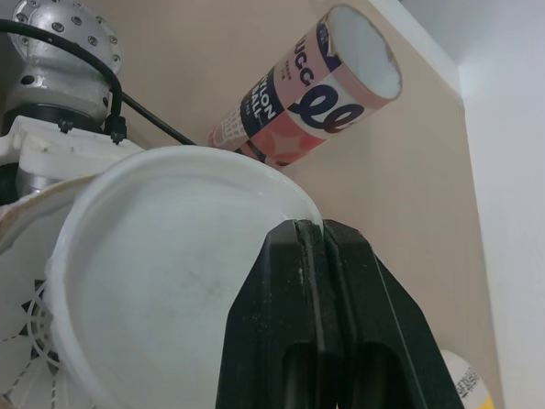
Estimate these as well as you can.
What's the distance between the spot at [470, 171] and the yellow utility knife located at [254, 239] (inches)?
not found
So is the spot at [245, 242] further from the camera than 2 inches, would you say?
yes
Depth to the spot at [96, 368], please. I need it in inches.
3.2 inches
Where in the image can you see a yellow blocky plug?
not in the image
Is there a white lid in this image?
yes
